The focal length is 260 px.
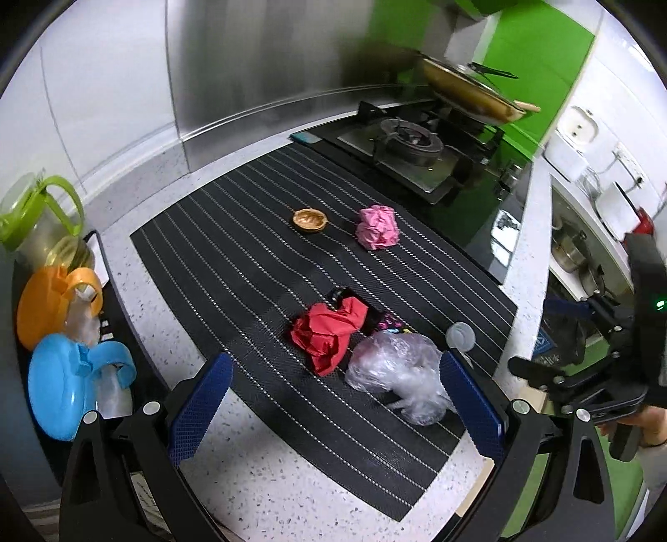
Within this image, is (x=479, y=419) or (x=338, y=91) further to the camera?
(x=338, y=91)

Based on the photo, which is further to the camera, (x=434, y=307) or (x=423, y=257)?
(x=423, y=257)

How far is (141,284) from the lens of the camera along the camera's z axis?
0.220 metres

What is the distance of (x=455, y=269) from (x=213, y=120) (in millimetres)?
397

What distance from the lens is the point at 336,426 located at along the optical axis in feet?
0.625

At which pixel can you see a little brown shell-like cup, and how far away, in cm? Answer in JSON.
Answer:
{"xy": [309, 218], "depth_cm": 28.3}

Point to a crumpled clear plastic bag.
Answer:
(396, 375)

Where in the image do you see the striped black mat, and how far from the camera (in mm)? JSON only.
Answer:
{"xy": [234, 266], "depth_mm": 250}

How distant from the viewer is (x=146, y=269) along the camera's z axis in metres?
0.230

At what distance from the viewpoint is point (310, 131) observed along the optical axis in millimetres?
403

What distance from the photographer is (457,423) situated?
0.665 feet

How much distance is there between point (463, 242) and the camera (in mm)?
319

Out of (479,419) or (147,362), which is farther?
(147,362)

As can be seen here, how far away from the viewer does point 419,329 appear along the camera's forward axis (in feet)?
0.816

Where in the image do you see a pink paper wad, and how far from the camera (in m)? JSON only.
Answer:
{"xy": [377, 227], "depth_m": 0.258}

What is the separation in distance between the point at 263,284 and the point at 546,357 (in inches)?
50.84

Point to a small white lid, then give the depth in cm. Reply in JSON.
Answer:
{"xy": [460, 334], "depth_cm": 24.2}

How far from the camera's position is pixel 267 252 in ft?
0.871

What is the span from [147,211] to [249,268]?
0.187 m

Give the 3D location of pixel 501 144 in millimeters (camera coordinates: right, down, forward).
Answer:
(530, -440, 607)

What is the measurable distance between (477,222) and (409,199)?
0.385ft

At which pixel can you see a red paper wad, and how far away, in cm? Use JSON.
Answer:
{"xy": [327, 332], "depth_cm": 19.0}

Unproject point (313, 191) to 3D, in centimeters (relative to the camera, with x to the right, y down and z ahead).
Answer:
(-2.9, -12.1, 32.5)
